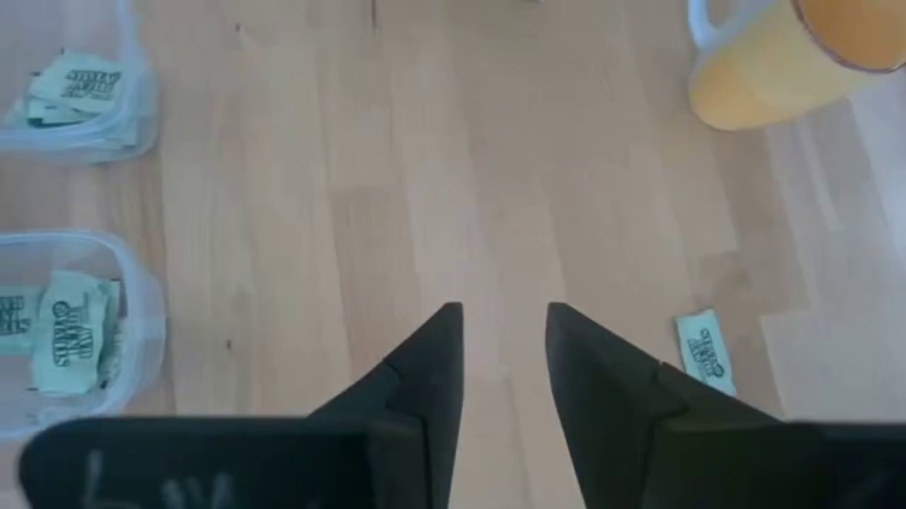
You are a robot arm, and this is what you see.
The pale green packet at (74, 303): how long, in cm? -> About 6.0 cm.
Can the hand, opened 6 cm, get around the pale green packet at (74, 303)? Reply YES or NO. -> YES.
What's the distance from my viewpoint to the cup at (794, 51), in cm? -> About 25.8 cm.
